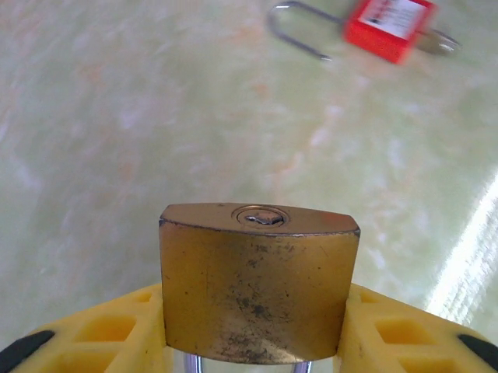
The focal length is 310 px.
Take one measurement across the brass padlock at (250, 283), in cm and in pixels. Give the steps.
Physical size ≈ 4.6 cm
Endpoints: (162, 279), (348, 289)
Apparent size = √((348 − 162)² + (289 − 279)²) = 186 px
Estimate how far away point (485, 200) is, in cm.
19.8
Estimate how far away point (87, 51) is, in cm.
26.2
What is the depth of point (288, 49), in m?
0.24
